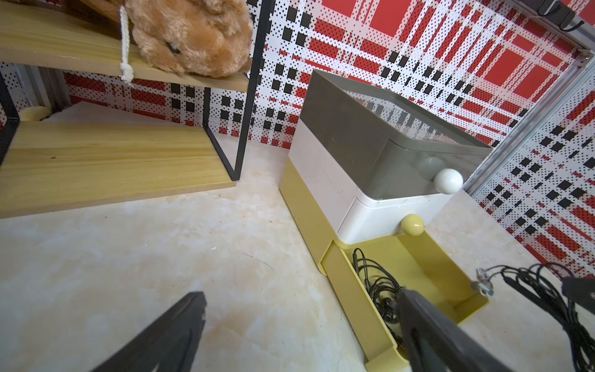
Is the gap between the fingertips and the yellow knob at (412, 222) smaller than 40 centimeters? Yes
Forward distance along the gripper's pointing direction, fingertips to the white knob at (449, 179)? I need it in centimeters. Round it. Number only. 15
On which side, left or right, of the fingers is the white knob at (449, 179)? right
